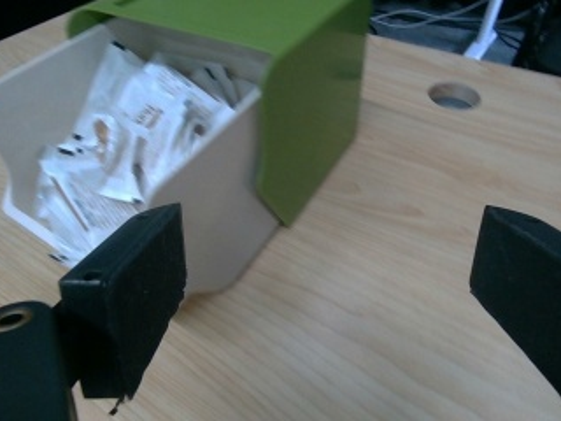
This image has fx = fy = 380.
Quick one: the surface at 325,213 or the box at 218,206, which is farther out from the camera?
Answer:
The surface at 325,213
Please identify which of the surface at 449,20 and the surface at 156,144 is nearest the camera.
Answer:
The surface at 156,144
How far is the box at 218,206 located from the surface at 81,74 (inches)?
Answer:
5.2 inches
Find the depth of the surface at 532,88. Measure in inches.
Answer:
14.7 inches
